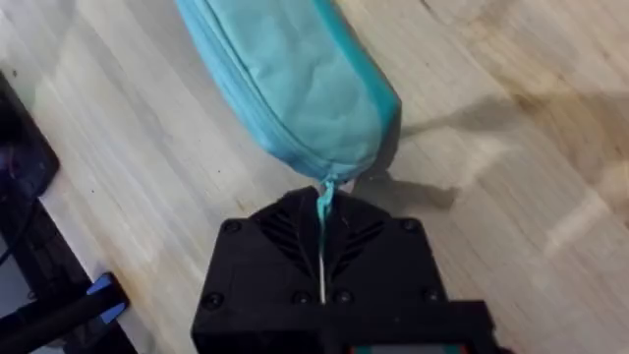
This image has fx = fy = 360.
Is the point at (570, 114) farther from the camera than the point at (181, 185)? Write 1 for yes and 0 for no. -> 0
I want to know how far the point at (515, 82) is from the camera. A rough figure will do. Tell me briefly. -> Estimated at 215 millimeters.
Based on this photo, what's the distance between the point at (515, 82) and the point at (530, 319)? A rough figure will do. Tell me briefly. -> I'd say 152 millimeters.
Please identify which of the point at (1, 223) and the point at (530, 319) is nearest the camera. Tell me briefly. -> The nearer one is the point at (530, 319).
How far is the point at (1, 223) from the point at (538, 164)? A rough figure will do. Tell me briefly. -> approx 2772 millimeters
